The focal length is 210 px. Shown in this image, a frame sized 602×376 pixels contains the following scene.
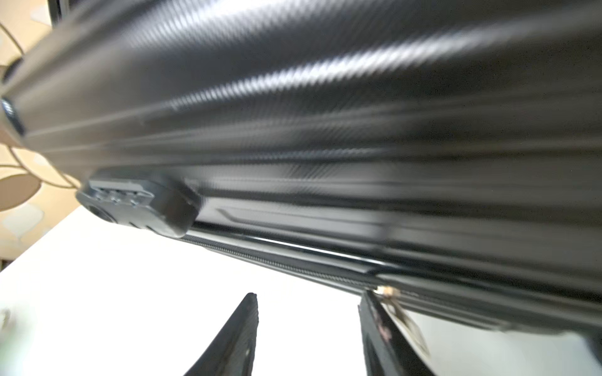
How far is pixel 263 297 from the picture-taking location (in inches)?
8.49

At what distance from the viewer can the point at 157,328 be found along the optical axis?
0.233 meters

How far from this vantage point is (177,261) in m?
0.283

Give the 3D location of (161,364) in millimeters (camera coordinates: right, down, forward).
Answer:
(-140, 165, 209)

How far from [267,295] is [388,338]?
6.68 inches

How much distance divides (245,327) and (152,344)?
0.755 feet

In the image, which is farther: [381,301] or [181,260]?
[181,260]

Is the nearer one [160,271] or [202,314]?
[202,314]

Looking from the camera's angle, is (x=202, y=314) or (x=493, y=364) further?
(x=202, y=314)

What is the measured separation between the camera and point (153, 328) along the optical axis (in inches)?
9.26

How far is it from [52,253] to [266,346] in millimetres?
487

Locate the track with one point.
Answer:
(260, 257)

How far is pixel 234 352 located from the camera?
0.067 m

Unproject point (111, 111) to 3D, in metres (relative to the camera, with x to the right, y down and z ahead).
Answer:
(-0.071, -0.026, 0.078)

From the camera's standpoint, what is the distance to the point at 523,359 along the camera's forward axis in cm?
13.6

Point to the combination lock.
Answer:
(139,205)

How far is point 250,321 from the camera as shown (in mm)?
82

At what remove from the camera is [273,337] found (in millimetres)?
190

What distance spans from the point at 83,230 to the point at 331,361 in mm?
516
